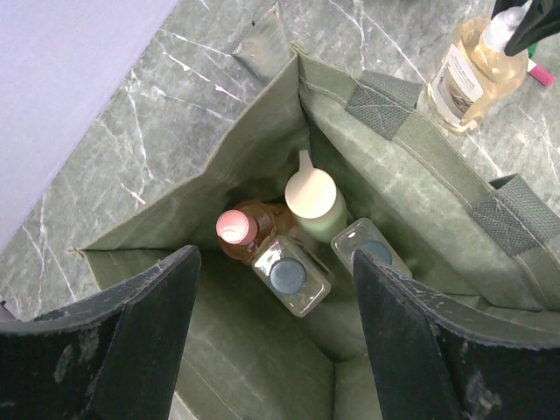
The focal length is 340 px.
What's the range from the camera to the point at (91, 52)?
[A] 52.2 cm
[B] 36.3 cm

A

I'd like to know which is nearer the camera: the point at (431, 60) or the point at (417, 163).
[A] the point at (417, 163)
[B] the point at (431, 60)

A

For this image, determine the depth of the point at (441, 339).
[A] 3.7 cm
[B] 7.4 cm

B

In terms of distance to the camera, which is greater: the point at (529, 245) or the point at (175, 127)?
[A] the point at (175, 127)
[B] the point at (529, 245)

A

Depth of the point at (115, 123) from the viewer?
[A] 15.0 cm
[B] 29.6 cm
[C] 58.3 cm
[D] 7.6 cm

C

